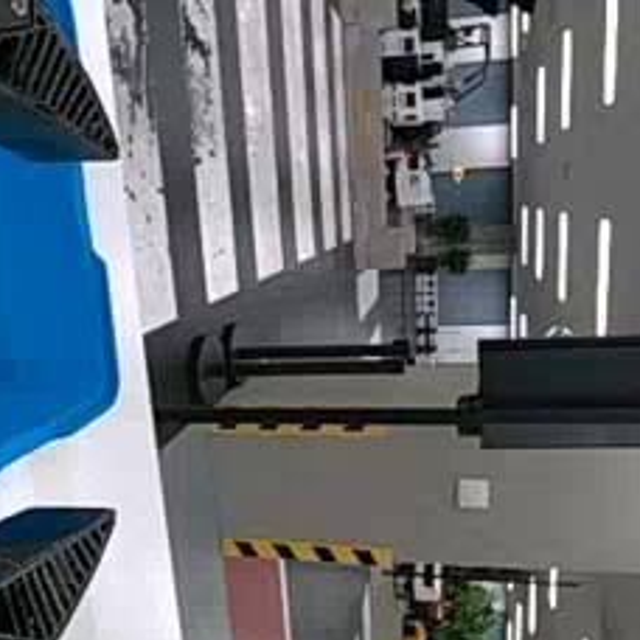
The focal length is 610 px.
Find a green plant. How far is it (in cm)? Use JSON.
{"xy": [458, 630], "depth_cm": 850.2}
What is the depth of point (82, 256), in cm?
46.5
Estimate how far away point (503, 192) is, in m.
10.271
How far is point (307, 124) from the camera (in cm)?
462.4
